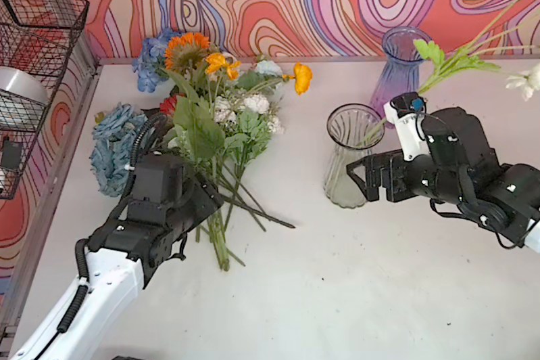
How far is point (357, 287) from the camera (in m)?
0.882
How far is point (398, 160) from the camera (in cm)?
68.3
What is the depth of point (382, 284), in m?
0.889
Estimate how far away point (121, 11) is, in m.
1.164
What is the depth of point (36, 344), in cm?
45.2
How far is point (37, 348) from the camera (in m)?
0.450
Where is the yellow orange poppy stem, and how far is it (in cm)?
(302, 75), 104.9 cm
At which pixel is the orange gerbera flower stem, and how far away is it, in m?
(182, 51), 0.994 m
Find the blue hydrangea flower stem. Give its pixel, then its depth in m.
(149, 65), 1.126 m
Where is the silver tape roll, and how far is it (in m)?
(3, 95), 0.708 m
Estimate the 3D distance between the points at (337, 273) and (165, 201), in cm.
38.5
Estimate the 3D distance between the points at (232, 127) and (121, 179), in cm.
23.1
